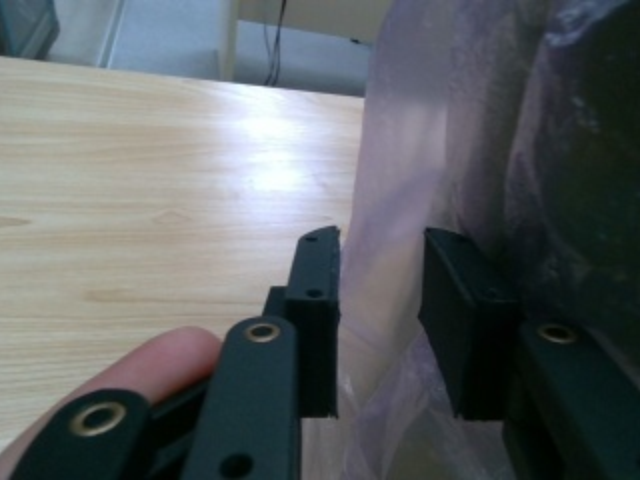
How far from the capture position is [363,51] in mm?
2350

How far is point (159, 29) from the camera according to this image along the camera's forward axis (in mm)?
1979

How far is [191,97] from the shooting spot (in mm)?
374

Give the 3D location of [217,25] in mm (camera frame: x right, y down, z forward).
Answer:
(-505, -1063, 2154)

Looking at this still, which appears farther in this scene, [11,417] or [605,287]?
[11,417]

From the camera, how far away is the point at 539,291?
0.257 ft

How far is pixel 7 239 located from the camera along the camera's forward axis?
0.232 meters

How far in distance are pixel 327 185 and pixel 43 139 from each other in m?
0.194

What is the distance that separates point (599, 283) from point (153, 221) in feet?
0.794

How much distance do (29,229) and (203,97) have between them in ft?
0.624

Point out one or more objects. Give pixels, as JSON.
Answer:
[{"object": "purple bag", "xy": [375, 271]}]

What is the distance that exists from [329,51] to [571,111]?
7.797ft

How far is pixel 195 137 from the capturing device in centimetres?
33.2

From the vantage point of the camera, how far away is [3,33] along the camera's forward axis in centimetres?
115.3

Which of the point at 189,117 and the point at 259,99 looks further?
the point at 259,99

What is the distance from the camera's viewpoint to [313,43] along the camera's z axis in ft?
7.419

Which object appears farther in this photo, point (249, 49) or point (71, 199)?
point (249, 49)

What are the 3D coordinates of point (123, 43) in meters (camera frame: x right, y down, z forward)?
(-0.804, -0.808, 1.803)
